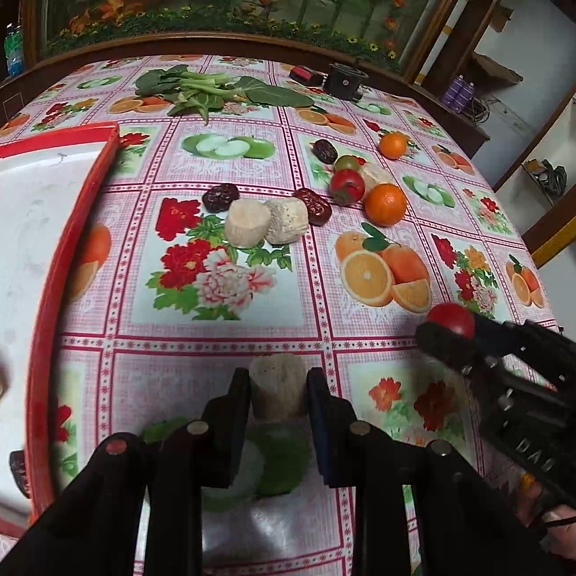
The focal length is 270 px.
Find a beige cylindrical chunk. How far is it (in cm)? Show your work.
Pixel: (247, 220)
Edges: (226, 218), (268, 229)
Apparent size = √((268 − 226)² + (229 − 218)²) = 43 px
True size ≈ 2.6 cm
Distance from the camera = focal length × true size ÷ apparent size = 270 × 2.6 ÷ 43 = 16.3 cm
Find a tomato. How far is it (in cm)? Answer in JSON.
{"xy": [449, 314], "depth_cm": 13.0}
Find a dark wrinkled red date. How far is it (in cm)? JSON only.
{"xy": [319, 208], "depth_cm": 17.9}
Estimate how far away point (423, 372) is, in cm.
16.2
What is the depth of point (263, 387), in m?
0.106
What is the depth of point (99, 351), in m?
0.120
